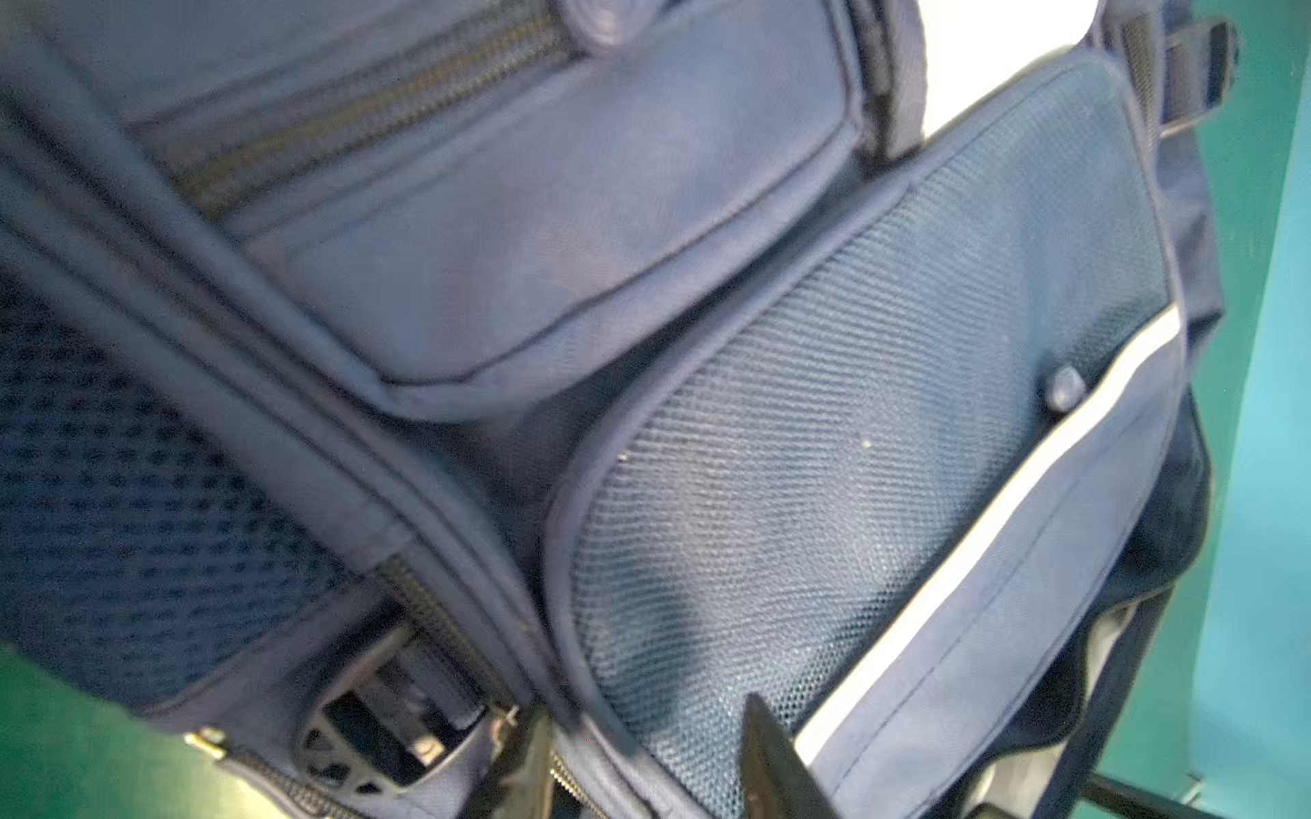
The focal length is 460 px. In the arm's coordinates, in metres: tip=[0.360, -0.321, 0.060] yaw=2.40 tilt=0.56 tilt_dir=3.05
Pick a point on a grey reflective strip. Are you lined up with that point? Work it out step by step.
Grey reflective strip: pixel (1163, 328)
Spot straight below the gripper: (650, 685)
Offset right in the picture ≈ 0.185 m
Offset up in the picture ≈ 0.070 m
Picture right, in the arm's axes = (cos(yaw), sin(yaw)) = (cos(2.40), sin(2.40)) = (-0.737, 0.675)
Picture up, in the arm's axes = (-sin(yaw), cos(yaw)) = (-0.675, -0.737)
Move = offset right × picture right + offset up × picture up = 0.185 × (-0.737, 0.675) + 0.070 × (-0.675, -0.737) = (-0.184, 0.073) m
Target = tip + move = (0.360, -0.321) + (-0.184, 0.073) = (0.176, -0.248) m
Length of the move = √((-0.184)² + 0.073²) = 0.198 m
Lined up (within 0.02 m)? 0.198 ≥ 0.02, so no
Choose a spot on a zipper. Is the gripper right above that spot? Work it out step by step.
Zipper: pixel (280, 140)
Spot straight below the gripper: (650, 685)
Offset right in the picture ≈ -0.051 m
Offset up in the picture ≈ 0.087 m
Picture right, in the arm's axes = (cos(yaw), sin(yaw)) = (cos(2.40), sin(2.40)) = (-0.737, 0.675)
Picture up, in the arm's axes = (-sin(yaw), cos(yaw)) = (-0.675, -0.737)
Move = offset right × picture right + offset up × picture up = -0.051 × (-0.737, 0.675) + 0.087 × (-0.675, -0.737) = (-0.021, -0.099) m
Target = tip + move = (0.360, -0.321) + (-0.021, -0.099) = (0.339, -0.420) m
Length of the move = √((-0.021)² + (-0.099)²) = 0.101 m
Lined up (within 0.02 m)? 0.101 ≥ 0.02, so no
